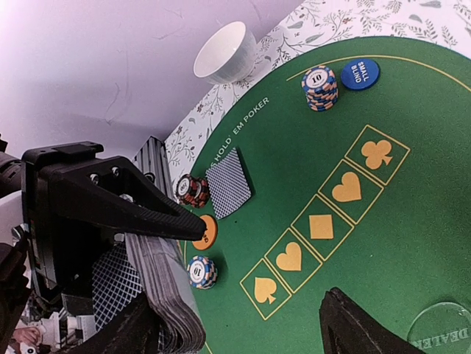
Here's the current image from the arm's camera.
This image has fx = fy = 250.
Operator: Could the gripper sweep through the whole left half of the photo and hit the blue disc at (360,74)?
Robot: no
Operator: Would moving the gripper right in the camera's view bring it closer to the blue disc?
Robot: yes
